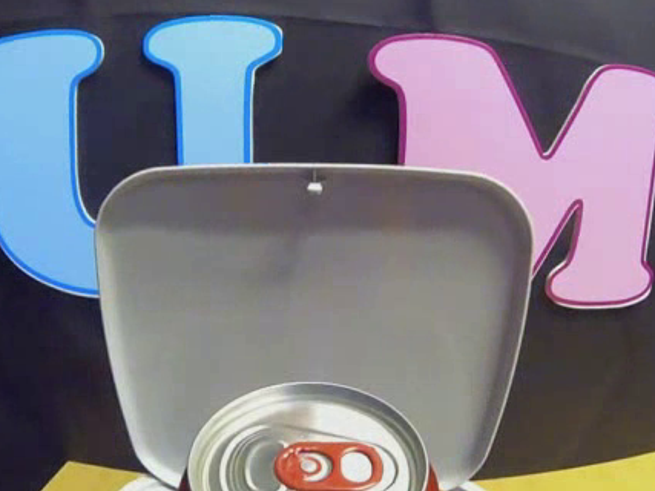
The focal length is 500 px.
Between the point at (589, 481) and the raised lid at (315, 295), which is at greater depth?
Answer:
point at (589, 481)
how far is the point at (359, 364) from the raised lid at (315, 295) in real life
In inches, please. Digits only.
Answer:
2
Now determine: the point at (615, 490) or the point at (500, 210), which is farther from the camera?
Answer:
point at (615, 490)
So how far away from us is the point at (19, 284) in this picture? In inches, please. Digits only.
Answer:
19
